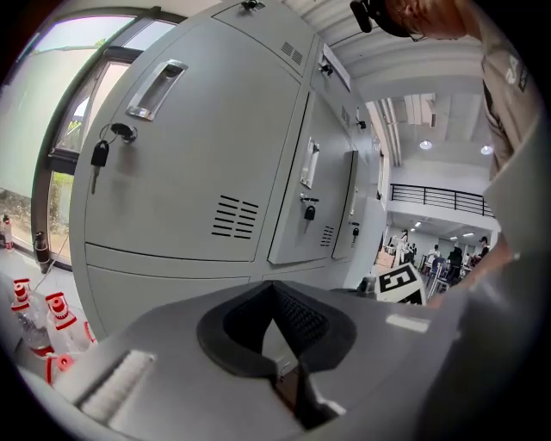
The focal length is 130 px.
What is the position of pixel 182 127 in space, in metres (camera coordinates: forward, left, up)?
(0.125, 0.117, 0.117)

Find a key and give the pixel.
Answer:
(100, 157)

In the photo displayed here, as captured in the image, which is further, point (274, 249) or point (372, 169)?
point (372, 169)

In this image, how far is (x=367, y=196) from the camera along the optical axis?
62.3cm

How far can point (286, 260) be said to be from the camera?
26.5 centimetres

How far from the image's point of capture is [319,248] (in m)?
0.358

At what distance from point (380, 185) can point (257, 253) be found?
262.04 inches

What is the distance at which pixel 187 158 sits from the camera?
139mm

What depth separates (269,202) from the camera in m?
0.228

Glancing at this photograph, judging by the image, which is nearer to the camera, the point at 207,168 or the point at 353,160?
the point at 207,168

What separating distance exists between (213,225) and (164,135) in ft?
0.445

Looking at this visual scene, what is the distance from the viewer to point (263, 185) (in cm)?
21.6

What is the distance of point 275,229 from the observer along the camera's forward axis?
250 millimetres

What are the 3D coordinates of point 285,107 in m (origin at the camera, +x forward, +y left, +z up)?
(0.212, -0.022, 0.225)

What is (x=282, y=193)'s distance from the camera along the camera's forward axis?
24.4cm

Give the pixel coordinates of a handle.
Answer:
(155,88)

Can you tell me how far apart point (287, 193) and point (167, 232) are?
0.206 metres

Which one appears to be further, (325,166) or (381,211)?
(381,211)

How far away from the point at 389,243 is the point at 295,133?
21.745 ft
